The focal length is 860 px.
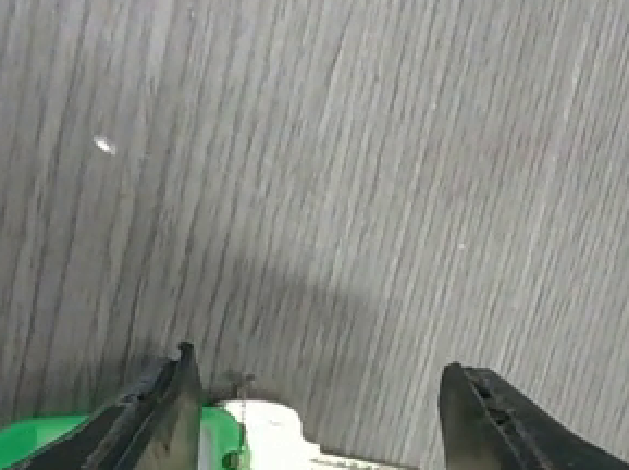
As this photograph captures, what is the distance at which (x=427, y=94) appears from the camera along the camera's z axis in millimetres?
164

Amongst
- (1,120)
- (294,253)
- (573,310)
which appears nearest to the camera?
(1,120)

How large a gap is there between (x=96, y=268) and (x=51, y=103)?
0.028 m

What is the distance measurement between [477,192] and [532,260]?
0.021m

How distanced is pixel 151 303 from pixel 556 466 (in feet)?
0.273

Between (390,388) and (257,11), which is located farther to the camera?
(390,388)

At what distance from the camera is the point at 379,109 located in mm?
161

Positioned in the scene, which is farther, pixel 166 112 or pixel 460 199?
pixel 460 199

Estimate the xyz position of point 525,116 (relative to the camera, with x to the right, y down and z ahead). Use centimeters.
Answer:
(4.3, -2.4, 17.3)

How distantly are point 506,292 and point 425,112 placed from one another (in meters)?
0.043

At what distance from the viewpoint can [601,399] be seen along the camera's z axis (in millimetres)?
194

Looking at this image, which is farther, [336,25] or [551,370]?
[551,370]

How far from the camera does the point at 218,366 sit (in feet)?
0.518

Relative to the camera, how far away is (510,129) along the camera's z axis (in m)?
0.172

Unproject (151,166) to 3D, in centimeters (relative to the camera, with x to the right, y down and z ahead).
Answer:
(-2.8, -1.2, 14.7)

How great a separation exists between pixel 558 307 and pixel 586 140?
37 mm

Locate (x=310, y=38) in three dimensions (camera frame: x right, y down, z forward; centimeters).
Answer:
(-0.1, -3.5, 15.3)

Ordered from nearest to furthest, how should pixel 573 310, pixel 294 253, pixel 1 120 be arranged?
1. pixel 1 120
2. pixel 294 253
3. pixel 573 310

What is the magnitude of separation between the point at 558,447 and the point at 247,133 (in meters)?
0.081

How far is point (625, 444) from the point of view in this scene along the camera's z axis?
0.200m

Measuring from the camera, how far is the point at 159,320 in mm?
152

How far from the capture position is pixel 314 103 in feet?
0.511

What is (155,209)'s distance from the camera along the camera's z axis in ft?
0.487
